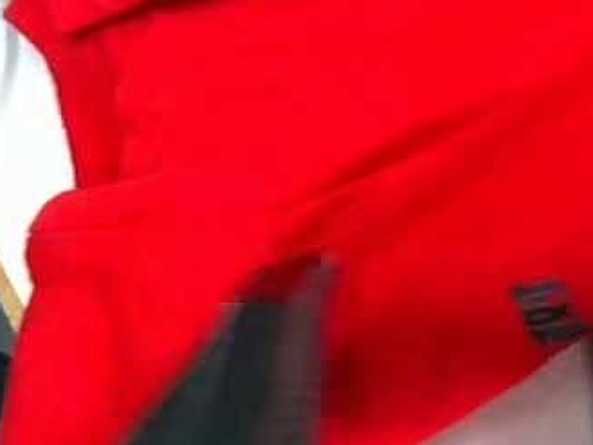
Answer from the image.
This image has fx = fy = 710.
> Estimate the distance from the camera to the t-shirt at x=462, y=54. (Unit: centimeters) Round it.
10 cm
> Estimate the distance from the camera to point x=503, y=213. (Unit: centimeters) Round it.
9 cm
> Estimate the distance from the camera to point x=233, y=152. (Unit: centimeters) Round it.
12 cm
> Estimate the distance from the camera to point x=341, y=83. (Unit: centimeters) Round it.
11 cm
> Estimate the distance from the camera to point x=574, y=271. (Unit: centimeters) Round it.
8 cm
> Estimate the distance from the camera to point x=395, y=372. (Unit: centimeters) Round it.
9 cm
